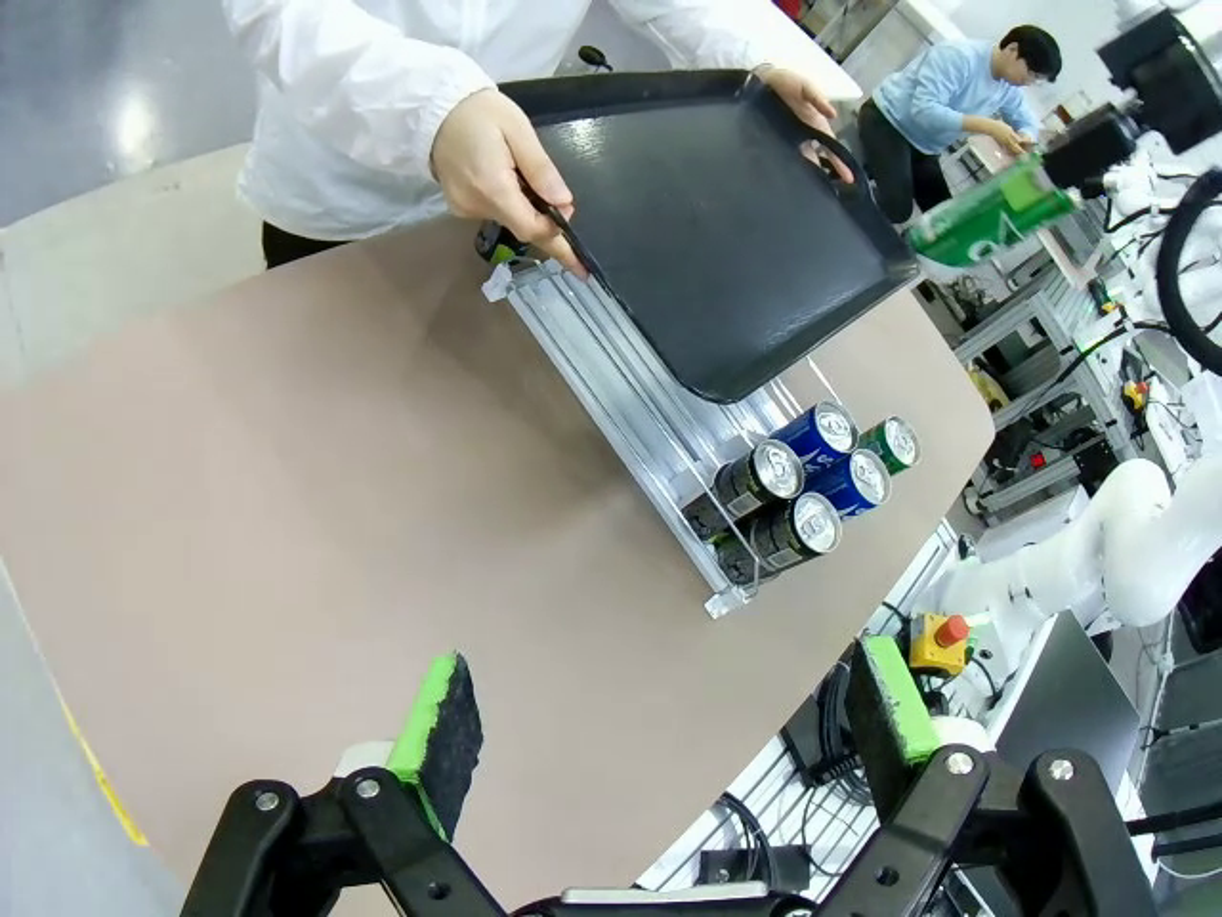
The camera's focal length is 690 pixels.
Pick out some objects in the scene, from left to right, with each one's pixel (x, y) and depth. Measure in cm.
- metal wire rack: [673, 440], 66.8 cm
- black can: [772, 472], 54.3 cm
- black can: [806, 528], 54.0 cm
- blue can: [825, 434], 56.8 cm
- blue can: [860, 484], 56.5 cm
- green can: [892, 438], 61.2 cm

